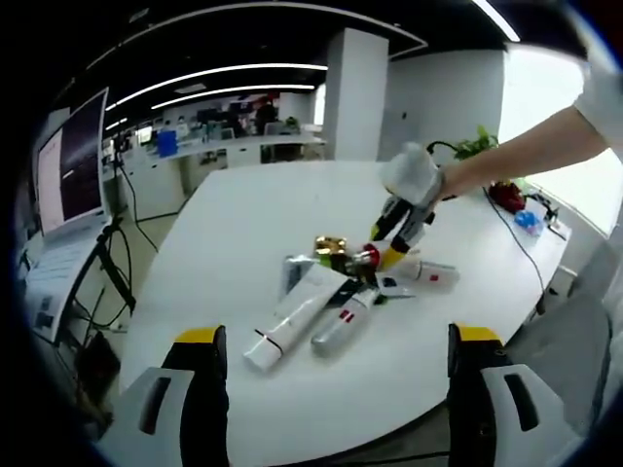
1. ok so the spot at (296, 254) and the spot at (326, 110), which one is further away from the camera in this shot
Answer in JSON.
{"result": "spot at (326, 110)"}
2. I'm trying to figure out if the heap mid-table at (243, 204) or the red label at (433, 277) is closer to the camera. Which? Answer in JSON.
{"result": "red label"}
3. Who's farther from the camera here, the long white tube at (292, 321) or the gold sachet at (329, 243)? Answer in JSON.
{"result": "gold sachet"}
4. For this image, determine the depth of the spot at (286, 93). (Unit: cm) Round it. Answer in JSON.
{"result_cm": 454}
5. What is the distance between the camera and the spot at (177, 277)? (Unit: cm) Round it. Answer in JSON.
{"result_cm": 29}
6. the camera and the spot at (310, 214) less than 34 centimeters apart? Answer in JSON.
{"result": false}
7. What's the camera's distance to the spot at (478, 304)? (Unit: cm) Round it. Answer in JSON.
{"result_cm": 29}
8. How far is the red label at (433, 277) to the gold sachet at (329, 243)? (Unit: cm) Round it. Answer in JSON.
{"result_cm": 21}
